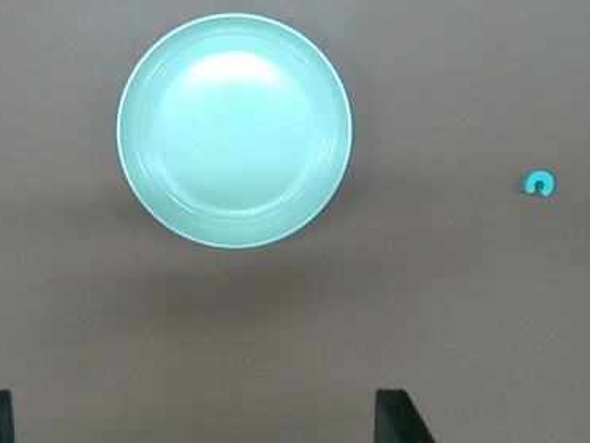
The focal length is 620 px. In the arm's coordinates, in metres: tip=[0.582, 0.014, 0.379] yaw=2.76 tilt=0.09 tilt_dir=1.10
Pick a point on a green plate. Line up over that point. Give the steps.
Green plate: at (233, 132)
Where the gripper would land: (225, 163)
Error right in the image ~ 0.007 m
Error up in the image ~ 0.028 m
Image right, in the arm's axes = (cos(yaw), sin(yaw)) = (cos(2.76), sin(2.76)) = (-0.928, 0.372)
Image up, in the arm's axes = (-sin(yaw), cos(yaw)) = (-0.372, -0.928)
Move = error right * image right + error up * image up = 0.007 * (-0.928, 0.372) + 0.028 * (-0.372, -0.928) = (-0.017, -0.023) m
New position = tip + move = (0.582, 0.014) + (-0.017, -0.023) = (0.565, -0.009) m
Length of the move = sqrt((-0.017)**2 + (-0.023)**2) = 0.029 m
Lined up to begin with (within 0.02 m)? 0.029 >= 0.02, so no
